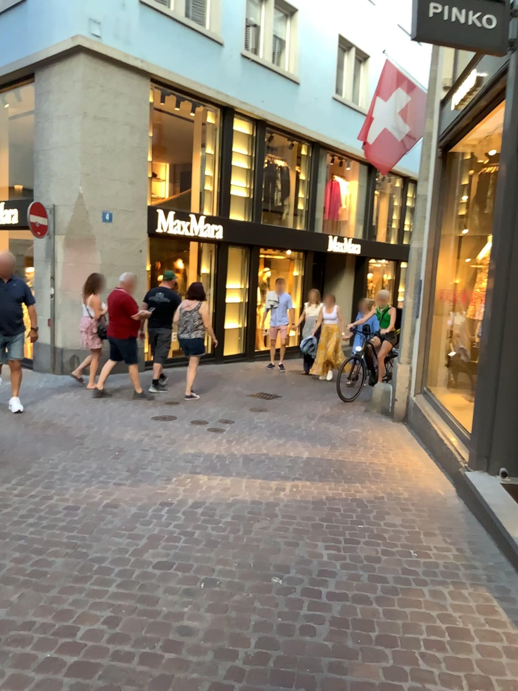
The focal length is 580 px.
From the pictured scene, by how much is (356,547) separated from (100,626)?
4.76 feet

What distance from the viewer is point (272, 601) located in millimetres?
2551

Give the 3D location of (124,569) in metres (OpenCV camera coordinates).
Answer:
(-0.65, 1.12, 2.79)

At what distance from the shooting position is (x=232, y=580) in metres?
2.73

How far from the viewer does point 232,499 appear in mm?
3869

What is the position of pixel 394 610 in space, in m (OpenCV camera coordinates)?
(0.59, 1.19, 2.52)

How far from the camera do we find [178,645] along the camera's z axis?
2.21 meters

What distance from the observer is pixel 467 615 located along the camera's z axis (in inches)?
98.9

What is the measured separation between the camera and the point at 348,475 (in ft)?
14.9

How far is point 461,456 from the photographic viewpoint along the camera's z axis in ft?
14.9

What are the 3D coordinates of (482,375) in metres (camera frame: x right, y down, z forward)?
(1.60, 0.27, 4.11)

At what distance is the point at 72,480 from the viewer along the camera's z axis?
406 centimetres

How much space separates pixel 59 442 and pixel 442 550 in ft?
10.7

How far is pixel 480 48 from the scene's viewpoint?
3773 mm

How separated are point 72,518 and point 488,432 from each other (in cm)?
280

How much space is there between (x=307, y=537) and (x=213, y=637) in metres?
1.12
